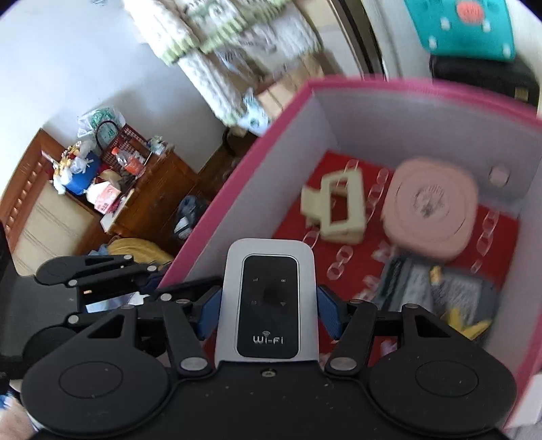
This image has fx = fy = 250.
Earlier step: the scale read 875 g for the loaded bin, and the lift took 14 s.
The white pocket Wi-Fi router at [268, 298] — depth? Answer: The white pocket Wi-Fi router at [268, 298] appears at a camera distance of 12.2 centimetres.
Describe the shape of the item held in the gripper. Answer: It is a flat rectangle with rounded corners.
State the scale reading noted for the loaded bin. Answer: 875 g
Determine whether pixel [226, 320] is located at a distance greater than 20 centimetres from the camera. Answer: no
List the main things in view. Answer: Black gripper, white device, open box, metal chain, round beige object, teal item, bed, wooden nightstand
Compute the depth of pixel [125, 131] in camera coordinates. Answer: Pixel [125, 131] sits 96.9 centimetres from the camera.
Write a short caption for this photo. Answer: A black robotic gripper holds a white device with a dark panel above an open box in a bedroom.
